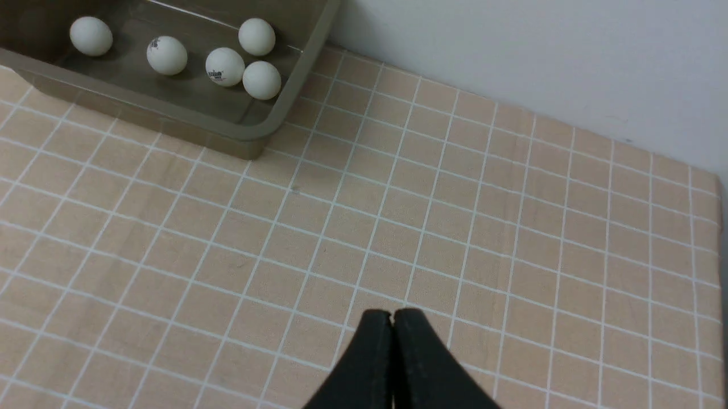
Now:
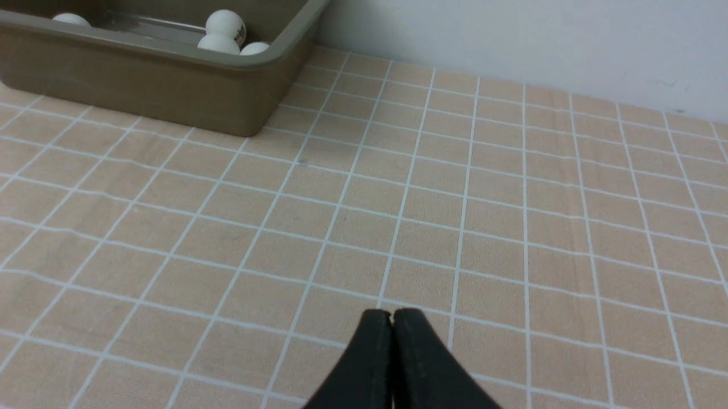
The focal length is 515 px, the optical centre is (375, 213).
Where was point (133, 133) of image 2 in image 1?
[155, 152]
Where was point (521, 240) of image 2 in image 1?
[458, 276]
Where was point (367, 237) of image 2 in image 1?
[340, 270]
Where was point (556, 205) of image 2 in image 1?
[493, 243]
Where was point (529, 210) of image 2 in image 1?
[470, 247]
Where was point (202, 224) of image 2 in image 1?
[214, 252]
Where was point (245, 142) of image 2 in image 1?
[249, 165]
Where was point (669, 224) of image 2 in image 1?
[578, 266]
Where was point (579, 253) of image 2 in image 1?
[499, 291]
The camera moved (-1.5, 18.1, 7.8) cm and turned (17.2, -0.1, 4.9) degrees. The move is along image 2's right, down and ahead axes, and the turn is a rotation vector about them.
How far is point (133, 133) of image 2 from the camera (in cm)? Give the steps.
In image 1: (155, 152)
Lens distortion: small
With the camera's turn undone = (155, 152) rotated by (-17.2, 0.1, -4.9) degrees = (155, 327)
Disparity in y = 327 - 133 = 194 px
Pixels from centre = 327 - 213 = 114 px
Depth = (focal length · move down - pixels from centre · move ahead) / disparity = (515 · 18.1 - 114 · 7.8) / 194 = (9321.5 - 889.2) / 194 = 8432.3 / 194 = 43.5 cm
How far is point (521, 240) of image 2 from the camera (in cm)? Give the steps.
In image 1: (458, 276)
Lens distortion: small
With the camera's turn undone = (458, 276) rotated by (-17.2, 0.1, -4.9) degrees = (479, 436)
Disparity in y = 436 - 240 = 196 px
Pixels from centre = 436 - 213 = 223 px
Depth = (focal length · move down - pixels from centre · move ahead) / disparity = (515 · 18.1 - 223 · 7.8) / 196 = (9321.5 - 1739.4) / 196 = 7582.1 / 196 = 38.7 cm
